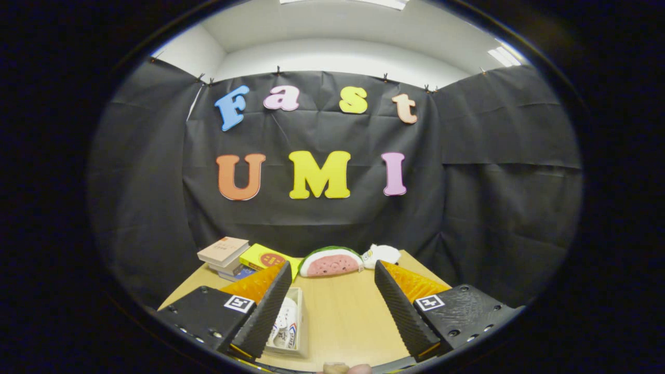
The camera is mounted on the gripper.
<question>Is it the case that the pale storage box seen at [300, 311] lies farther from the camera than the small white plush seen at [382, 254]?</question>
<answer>No</answer>
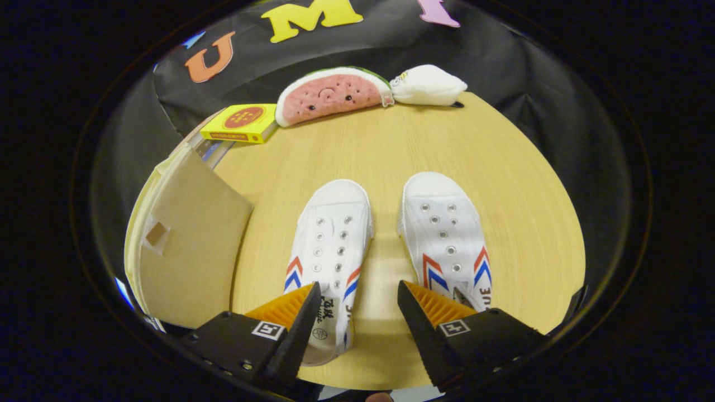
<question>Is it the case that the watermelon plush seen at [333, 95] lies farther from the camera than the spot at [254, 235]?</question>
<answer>Yes</answer>
